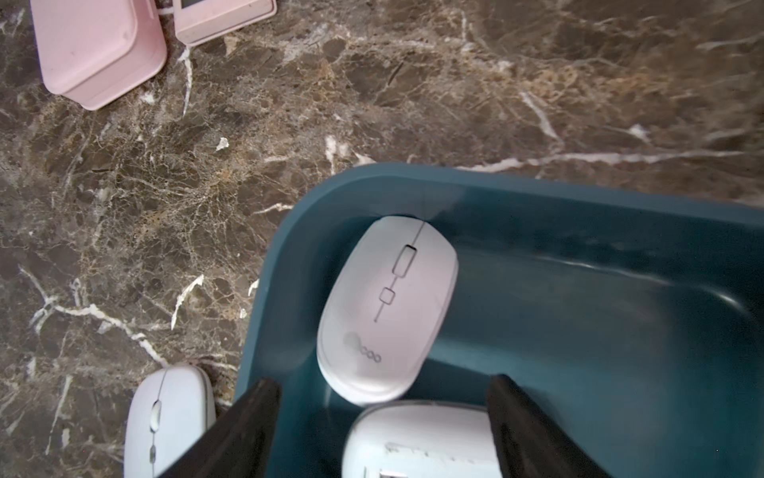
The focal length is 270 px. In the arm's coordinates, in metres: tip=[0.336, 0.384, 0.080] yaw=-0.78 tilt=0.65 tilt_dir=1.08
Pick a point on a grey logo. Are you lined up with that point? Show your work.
Grey logo: pixel (353, 343)
Going straight down, the gripper lands at: (395, 365)
Error right in the image ≈ -0.020 m
Error up in the image ≈ 0.009 m
Image right, in the arm's axes = (cos(yaw), sin(yaw)) = (cos(-0.78), sin(-0.78)) = (0.711, -0.703)
Image up, in the arm's axes = (-sin(yaw), cos(yaw)) = (0.703, 0.711)
Move = error right × image right + error up × image up = -0.020 × (0.711, -0.703) + 0.009 × (0.703, 0.711) = (-0.008, 0.020) m
Goal = tip + move = (0.336, 0.384) + (-0.008, 0.020) = (0.328, 0.404) m
Distance to move = √((-0.008)² + 0.020²) = 0.022 m
Lined up (within 0.02 m)? 0.022 ≥ 0.02, so no
